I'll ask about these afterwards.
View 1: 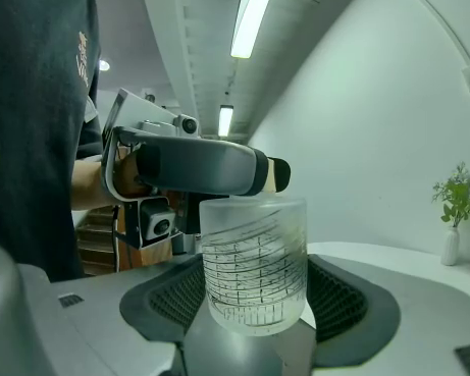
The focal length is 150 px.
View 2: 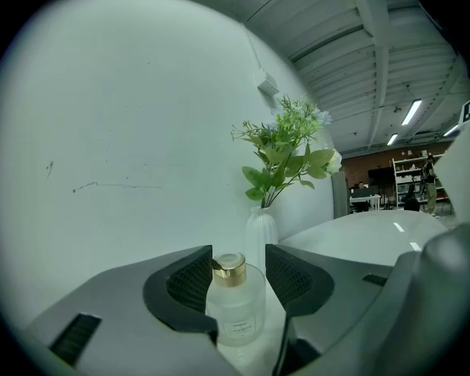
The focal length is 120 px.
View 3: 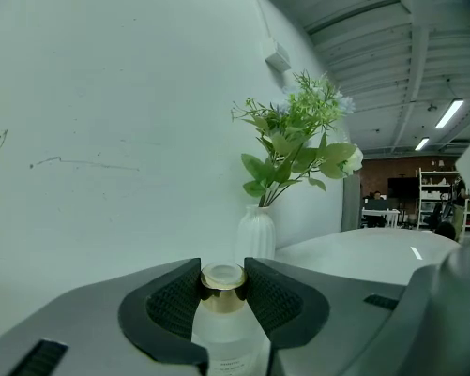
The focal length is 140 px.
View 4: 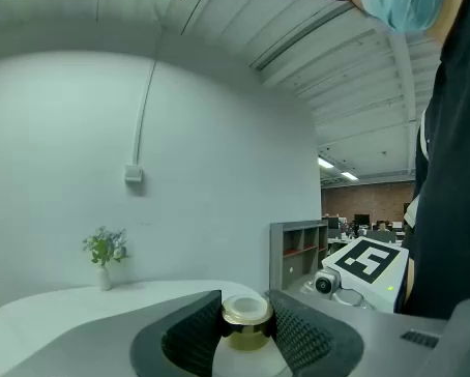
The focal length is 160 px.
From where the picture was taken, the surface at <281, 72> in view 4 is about 1.41 meters away.
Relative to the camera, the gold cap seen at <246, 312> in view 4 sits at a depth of 0.08 meters.
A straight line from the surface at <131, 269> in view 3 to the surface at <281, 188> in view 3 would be 0.25 meters long.
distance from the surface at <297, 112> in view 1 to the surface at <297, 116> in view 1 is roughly 0.06 meters
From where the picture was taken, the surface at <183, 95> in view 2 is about 0.21 meters away.
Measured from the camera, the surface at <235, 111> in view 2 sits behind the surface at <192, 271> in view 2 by 0.23 meters.
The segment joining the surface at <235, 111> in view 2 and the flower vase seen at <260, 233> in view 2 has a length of 0.31 meters.
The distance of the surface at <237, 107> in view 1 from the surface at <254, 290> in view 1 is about 3.52 meters.
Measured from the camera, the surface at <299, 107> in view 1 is 1.39 meters away.
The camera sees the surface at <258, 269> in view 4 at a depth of 1.21 meters.
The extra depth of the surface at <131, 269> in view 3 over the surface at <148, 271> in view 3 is 0.09 meters.
